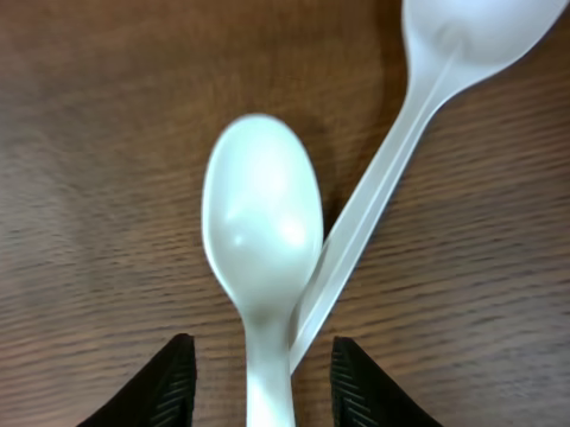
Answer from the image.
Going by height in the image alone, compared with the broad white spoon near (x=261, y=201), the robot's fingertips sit lower.
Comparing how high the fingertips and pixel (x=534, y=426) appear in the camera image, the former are higher.
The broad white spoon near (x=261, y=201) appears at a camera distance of 10.5 cm.
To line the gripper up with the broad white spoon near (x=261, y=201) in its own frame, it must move 3.0 cm up.
